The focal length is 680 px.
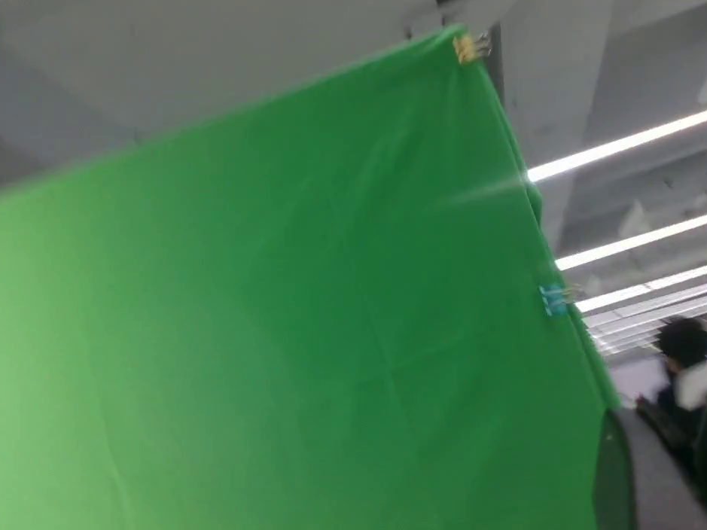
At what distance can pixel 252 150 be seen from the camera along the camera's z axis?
848 mm

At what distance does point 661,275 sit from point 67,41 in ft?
14.03

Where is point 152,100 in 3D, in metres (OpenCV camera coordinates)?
(-0.776, -0.640, 2.769)

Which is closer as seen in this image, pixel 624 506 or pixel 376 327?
pixel 624 506

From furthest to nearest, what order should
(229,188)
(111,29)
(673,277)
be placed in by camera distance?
(673,277), (111,29), (229,188)

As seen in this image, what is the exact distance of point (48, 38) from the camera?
236.6cm

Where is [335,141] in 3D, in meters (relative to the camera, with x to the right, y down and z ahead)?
(-0.021, -0.146, 0.819)

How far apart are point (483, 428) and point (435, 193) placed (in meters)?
0.27

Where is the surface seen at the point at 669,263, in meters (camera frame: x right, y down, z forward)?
(2.407, -0.016, 5.028)

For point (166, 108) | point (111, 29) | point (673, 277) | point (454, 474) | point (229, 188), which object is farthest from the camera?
point (673, 277)

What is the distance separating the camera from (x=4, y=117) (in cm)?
252.0

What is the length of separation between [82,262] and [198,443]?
278mm

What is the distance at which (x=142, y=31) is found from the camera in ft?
7.91

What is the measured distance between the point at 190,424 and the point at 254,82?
85.85 inches

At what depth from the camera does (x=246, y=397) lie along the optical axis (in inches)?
30.80

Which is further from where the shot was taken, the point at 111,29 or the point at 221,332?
the point at 111,29

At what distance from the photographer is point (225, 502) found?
0.76m

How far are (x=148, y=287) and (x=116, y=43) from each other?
1863 mm

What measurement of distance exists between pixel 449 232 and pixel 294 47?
2.03 metres

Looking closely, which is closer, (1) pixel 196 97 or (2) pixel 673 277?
(1) pixel 196 97

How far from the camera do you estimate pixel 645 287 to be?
5.04 metres

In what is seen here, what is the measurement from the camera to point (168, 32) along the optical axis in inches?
95.97

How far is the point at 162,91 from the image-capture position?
273.0 cm
